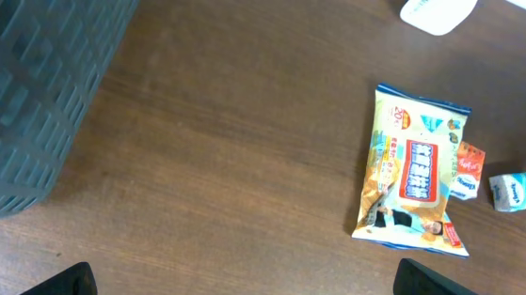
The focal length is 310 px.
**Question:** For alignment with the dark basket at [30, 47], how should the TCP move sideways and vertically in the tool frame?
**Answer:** Left by 5.2 inches, up by 2.3 inches

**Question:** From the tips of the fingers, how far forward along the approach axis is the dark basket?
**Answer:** 5.1 inches

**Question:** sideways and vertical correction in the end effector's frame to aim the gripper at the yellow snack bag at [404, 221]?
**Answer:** Right by 7.8 inches, down by 6.1 inches

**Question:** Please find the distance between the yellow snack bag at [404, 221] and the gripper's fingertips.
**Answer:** 13.8 inches

